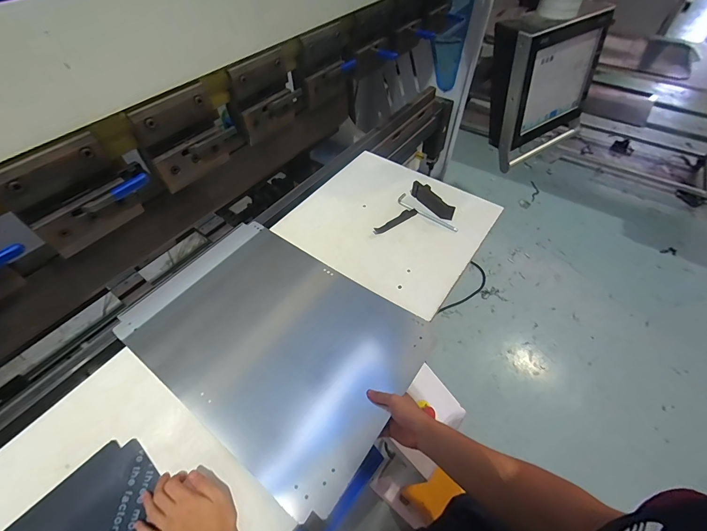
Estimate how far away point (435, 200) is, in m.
0.932
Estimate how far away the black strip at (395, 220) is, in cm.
93.3
